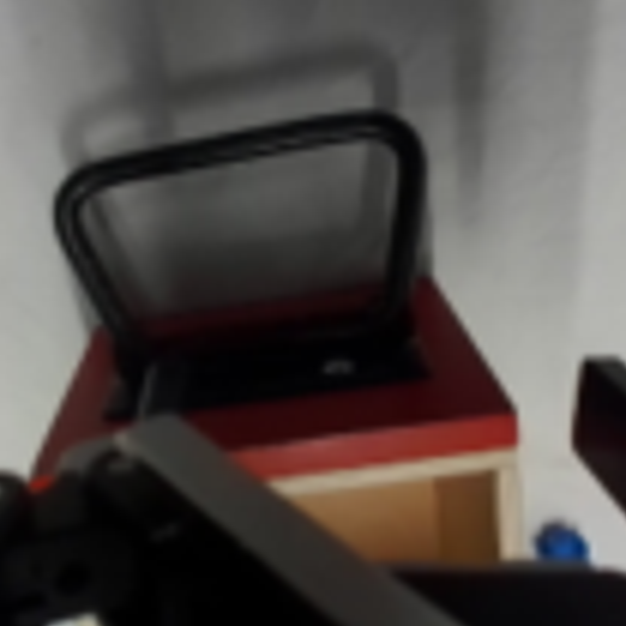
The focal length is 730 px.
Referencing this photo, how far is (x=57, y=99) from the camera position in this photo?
0.690ft

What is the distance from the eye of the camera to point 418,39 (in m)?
0.214

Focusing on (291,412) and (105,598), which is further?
(291,412)

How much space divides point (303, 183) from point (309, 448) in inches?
3.65

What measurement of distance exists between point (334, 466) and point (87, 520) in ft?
0.270

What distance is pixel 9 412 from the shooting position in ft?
0.855

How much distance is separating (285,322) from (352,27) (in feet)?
0.291

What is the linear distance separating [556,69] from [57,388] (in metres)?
0.196

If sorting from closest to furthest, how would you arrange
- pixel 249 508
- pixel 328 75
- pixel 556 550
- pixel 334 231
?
pixel 249 508 < pixel 328 75 < pixel 334 231 < pixel 556 550

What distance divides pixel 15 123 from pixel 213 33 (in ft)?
0.219

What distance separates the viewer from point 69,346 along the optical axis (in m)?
0.250

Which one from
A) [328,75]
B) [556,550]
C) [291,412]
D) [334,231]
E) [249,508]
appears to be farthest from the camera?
[556,550]

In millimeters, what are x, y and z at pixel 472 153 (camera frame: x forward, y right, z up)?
(232, 49, 50)

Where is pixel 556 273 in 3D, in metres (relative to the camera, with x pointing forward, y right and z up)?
(0.255, 0.081, 0.014)

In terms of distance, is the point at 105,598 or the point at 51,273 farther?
the point at 51,273

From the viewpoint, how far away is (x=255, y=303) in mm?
247

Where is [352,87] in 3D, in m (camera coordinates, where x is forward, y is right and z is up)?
(0.218, 0.011, 0.068)

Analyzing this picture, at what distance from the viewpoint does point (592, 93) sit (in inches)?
8.94

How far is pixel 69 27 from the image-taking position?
0.661 ft

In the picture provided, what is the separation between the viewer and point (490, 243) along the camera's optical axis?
24.7 cm

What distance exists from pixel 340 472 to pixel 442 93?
119 mm

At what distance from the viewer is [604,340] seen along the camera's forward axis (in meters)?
0.269

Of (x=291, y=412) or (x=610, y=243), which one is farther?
(x=610, y=243)
